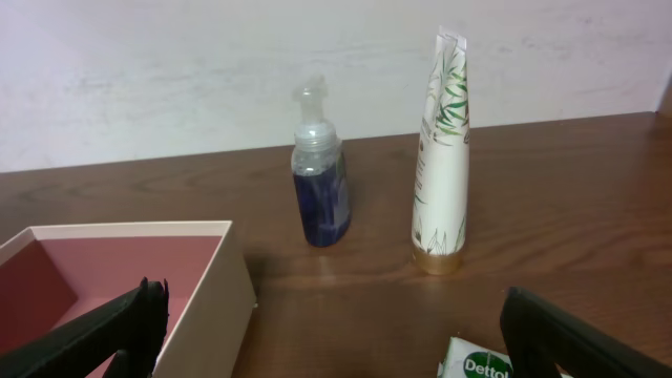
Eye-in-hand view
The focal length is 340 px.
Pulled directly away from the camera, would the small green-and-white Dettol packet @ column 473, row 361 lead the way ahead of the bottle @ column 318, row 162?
no
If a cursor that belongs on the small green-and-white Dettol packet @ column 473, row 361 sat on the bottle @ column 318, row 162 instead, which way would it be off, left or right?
left
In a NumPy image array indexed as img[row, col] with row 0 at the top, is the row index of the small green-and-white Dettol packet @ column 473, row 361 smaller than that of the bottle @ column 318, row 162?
no
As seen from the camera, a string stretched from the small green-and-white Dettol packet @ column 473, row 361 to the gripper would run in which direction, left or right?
left
